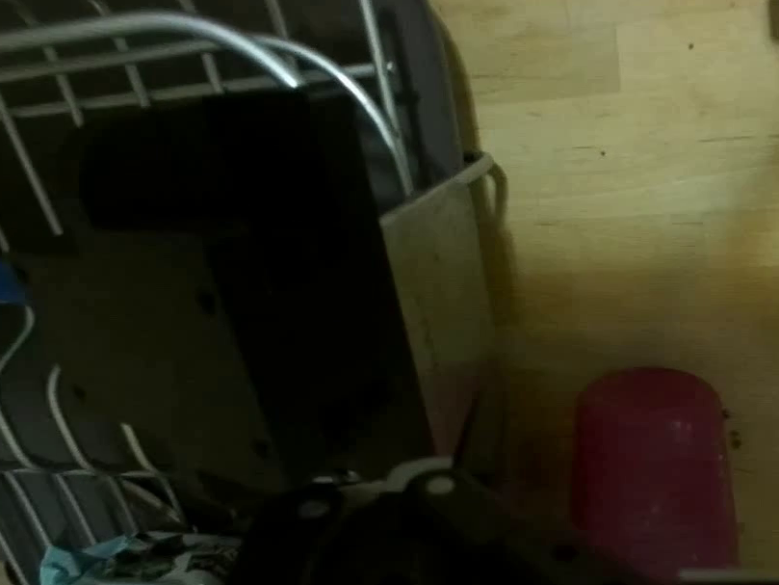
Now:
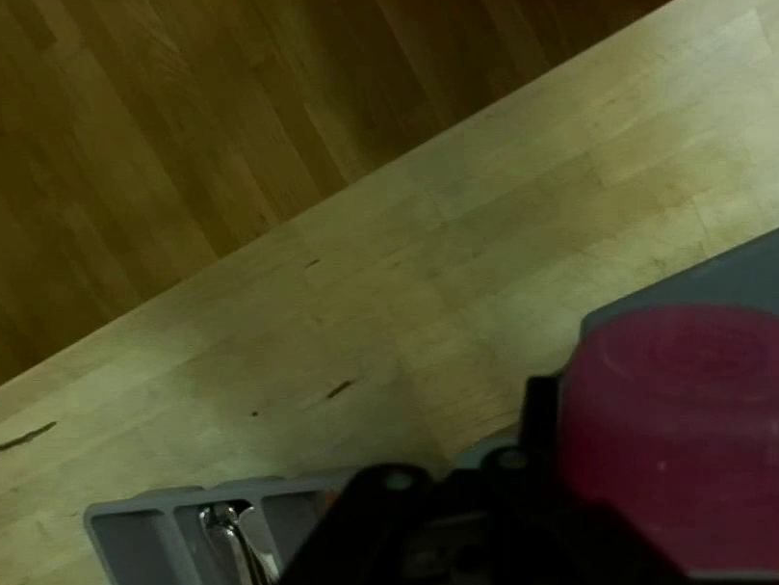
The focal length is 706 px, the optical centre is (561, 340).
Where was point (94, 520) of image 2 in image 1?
out of view
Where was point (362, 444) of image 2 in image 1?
out of view
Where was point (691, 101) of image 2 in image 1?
out of view
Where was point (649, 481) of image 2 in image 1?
moved
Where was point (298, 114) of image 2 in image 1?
out of view
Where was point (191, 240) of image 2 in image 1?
out of view
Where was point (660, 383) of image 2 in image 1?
moved
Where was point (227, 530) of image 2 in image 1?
out of view
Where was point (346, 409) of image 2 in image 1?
out of view
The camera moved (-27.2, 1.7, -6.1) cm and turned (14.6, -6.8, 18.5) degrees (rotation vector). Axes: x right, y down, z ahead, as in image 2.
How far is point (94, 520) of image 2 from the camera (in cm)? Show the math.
In image 1: out of view, so can't triangulate
Estimated depth ≈ 46.6 cm
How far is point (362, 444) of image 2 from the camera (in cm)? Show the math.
In image 1: out of view, so can't triangulate
Estimated depth ≈ 45.7 cm
